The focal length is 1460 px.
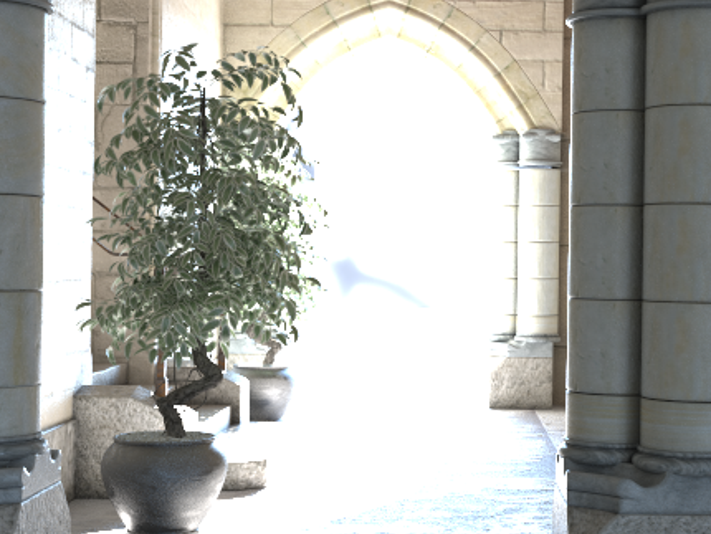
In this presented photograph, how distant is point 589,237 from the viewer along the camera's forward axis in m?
3.56

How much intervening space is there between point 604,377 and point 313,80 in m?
6.13

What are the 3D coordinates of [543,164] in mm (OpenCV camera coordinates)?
(1178, -645, 9144)

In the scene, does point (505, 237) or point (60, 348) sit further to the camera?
point (505, 237)

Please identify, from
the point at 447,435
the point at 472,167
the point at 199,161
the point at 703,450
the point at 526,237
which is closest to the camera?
the point at 703,450

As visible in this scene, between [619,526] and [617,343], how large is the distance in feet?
1.47

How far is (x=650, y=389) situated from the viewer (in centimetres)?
343

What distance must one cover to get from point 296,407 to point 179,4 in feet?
8.94

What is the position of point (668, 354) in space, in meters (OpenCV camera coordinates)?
(0.73, 0.21, 3.38)

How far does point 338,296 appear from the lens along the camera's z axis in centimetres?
1112

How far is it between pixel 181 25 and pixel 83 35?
2098mm

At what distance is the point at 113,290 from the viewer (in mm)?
7267

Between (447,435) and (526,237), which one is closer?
(447,435)

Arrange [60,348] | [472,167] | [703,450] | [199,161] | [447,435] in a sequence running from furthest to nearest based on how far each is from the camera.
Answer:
[472,167] > [447,435] > [60,348] > [199,161] > [703,450]

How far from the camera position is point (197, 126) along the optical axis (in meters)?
4.97

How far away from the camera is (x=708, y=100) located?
3.35 m

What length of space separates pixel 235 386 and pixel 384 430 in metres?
1.07

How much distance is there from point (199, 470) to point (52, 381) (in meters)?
0.86

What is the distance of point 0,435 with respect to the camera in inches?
143

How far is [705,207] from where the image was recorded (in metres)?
3.35

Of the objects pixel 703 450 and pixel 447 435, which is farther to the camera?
pixel 447 435

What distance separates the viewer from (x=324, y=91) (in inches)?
438

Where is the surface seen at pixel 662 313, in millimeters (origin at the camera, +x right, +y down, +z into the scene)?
(721, 110, 3396)
